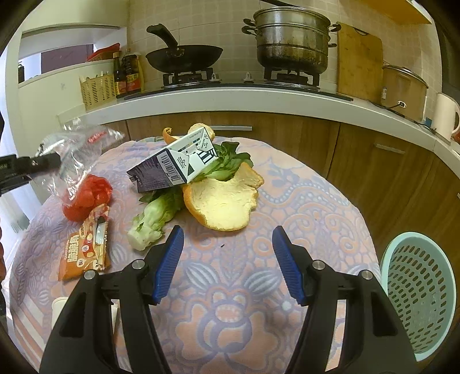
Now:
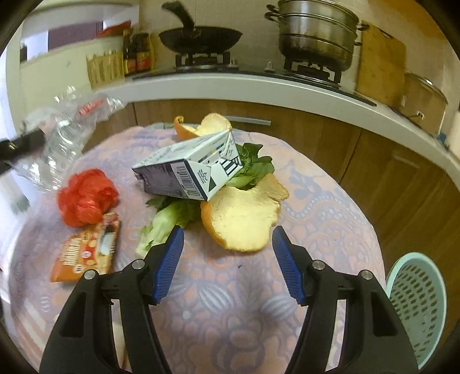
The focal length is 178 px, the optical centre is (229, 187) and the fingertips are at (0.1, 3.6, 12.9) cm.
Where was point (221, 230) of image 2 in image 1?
[204, 215]
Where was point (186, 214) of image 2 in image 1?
[173, 204]
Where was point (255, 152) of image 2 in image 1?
[232, 149]
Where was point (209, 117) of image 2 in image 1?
[194, 127]
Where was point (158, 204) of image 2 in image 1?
[149, 198]
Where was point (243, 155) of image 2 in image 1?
[222, 152]
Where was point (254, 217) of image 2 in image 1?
[234, 204]
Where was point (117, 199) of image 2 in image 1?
[114, 201]
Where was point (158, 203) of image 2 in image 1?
[149, 197]
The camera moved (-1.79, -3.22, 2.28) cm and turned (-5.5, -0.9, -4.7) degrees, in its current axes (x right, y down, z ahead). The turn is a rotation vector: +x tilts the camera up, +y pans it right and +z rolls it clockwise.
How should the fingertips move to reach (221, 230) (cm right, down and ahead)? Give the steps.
Match in image 1: (204, 215)
Lens distortion: small
With the camera's turn undone = (204, 215) rotated by (5.5, 0.9, 4.7) degrees = (206, 196)
Parallax in y = 196 - 230 = -34 px
Pixels from centre = 196 - 187 = 9 px
Depth = (focal length · move down - pixels from centre · move ahead) / parallax = (178 · (-3.22) - 9 · 2.28) / (-34) = (-573.16 - 20.52) / (-34) = -593.68 / (-34) = 17.5 cm
Right of the camera = (x - centre x) · depth / focal length = (221 - 229) · 17.5 / 178 = -0.8 cm
Down from the camera = (y - centre y) · depth / focal length = (230 - 187) · 17.5 / 178 = 4.2 cm
From the fingertips = (right, down, depth) - fingertips = (-0.8, 4.2, 17.5) - (0.1, 3.6, 12.9) = (-0.9, 0.6, 4.6) cm
Between the fingers? no
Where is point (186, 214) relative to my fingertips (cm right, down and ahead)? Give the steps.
Match in image 1: (173, 204)
Lens distortion: small
With the camera's turn undone = (173, 204) rotated by (5.5, 0.9, 4.7) degrees = (176, 182)
Parallax in y = 182 - 214 = -32 px
Pixels from centre = 182 - 187 = -5 px
Depth = (focal length · move down - pixels from centre · move ahead) / parallax = (178 · (-3.22) - (-5) · 2.28) / (-32) = (-573.16 - (-11.4)) / (-32) = -561.76 / (-32) = 17.6 cm
Right of the camera ≈ -4.4 cm
Down from the camera ≈ 2.7 cm
From the fingertips = (right, down, depth) - fingertips = (-4.4, 2.7, 17.6) - (0.1, 3.6, 12.9) = (-4.5, -0.9, 4.7) cm
Between the fingers? no
